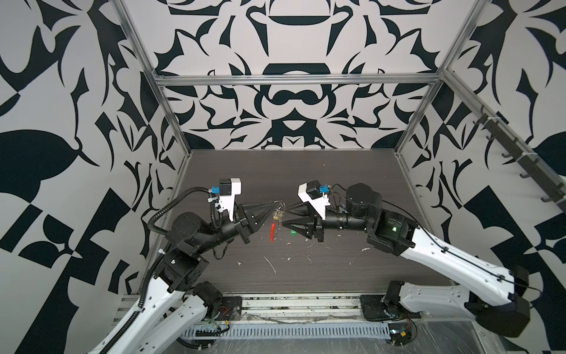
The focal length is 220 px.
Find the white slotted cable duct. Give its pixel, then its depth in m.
(189, 330), 0.716 m
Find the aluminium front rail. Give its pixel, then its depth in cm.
(279, 306), 76.1 cm
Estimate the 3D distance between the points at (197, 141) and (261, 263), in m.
0.75
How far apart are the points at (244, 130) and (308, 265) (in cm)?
72.4
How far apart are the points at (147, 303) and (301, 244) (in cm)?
57.4
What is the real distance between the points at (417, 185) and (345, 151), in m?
0.40
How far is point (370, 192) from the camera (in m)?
0.46
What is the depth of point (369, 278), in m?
0.81
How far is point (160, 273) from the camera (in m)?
0.47
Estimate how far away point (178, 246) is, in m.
0.42
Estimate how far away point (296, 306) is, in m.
0.76
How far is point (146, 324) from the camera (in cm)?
42.5
